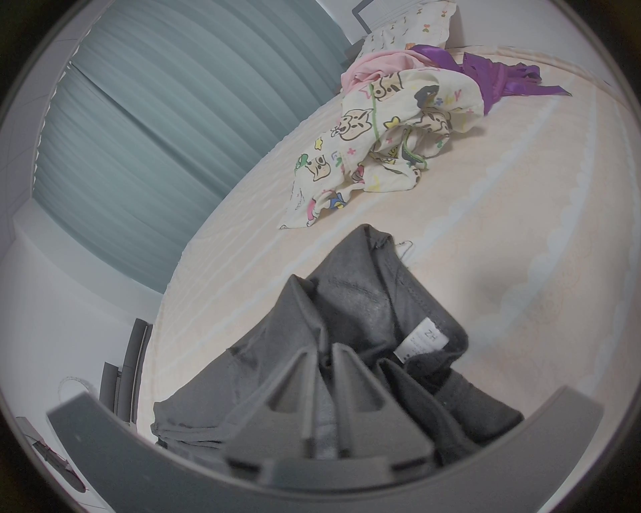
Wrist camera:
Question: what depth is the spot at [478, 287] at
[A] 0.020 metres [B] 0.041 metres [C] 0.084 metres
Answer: [C] 0.084 metres

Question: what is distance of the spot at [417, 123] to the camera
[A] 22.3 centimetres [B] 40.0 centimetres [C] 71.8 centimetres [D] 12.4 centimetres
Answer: [D] 12.4 centimetres

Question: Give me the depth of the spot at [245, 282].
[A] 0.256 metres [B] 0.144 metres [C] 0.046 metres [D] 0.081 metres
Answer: [A] 0.256 metres

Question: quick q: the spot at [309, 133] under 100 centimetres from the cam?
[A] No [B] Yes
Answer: [B] Yes

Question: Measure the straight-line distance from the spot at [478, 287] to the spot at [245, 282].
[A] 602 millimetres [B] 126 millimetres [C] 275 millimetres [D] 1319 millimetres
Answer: [C] 275 millimetres

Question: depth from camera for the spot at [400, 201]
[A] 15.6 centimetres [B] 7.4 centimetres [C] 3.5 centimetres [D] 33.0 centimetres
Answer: [A] 15.6 centimetres

